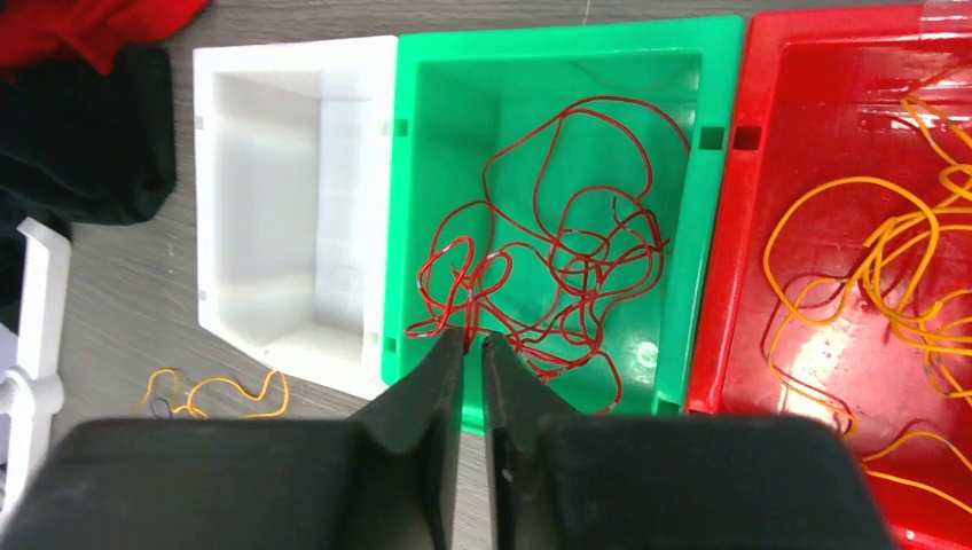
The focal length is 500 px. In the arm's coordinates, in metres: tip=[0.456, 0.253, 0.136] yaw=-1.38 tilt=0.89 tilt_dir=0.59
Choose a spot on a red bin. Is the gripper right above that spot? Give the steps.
Red bin: pixel (723, 264)
Going straight down, the gripper lands at: (568, 301)
Error right in the picture ≈ 0.069 m
Error up in the picture ≈ 0.023 m
Picture right, in the arm's axes = (cos(yaw), sin(yaw)) = (cos(-1.38), sin(-1.38)) = (0.190, -0.982)
Picture up, in the arm's axes = (-sin(yaw), cos(yaw)) = (0.982, 0.190)
Move = error right * picture right + error up * picture up = 0.069 * (0.190, -0.982) + 0.023 * (0.982, 0.190) = (0.036, -0.063) m
New position = tip + move = (0.456, 0.253) + (0.036, -0.063) = (0.492, 0.190) m
Length of the move = sqrt(0.036^2 + (-0.063)^2) = 0.073 m
Lined up (within 0.02 m)? 0.073 >= 0.02, so no
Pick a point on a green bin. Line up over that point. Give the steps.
Green bin: pixel (551, 34)
Going straight down, the gripper lands at: (568, 301)
Error right in the picture ≈ 0.015 m (measured parallel to the ground, though from here the point appears left of the landing spot)
Error up in the picture ≈ 0.099 m
Picture right, in the arm's axes = (cos(yaw), sin(yaw)) = (cos(-1.38), sin(-1.38)) = (0.190, -0.982)
Picture up, in the arm's axes = (-sin(yaw), cos(yaw)) = (0.982, 0.190)
Move = error right * picture right + error up * picture up = 0.015 * (0.190, -0.982) + 0.099 * (0.982, 0.190) = (0.100, 0.004) m
New position = tip + move = (0.456, 0.253) + (0.100, 0.004) = (0.556, 0.257) m
Length of the move = sqrt(0.100^2 + 0.004^2) = 0.100 m
Lined up before moving (within 0.02 m)? 0.100 >= 0.02, so no
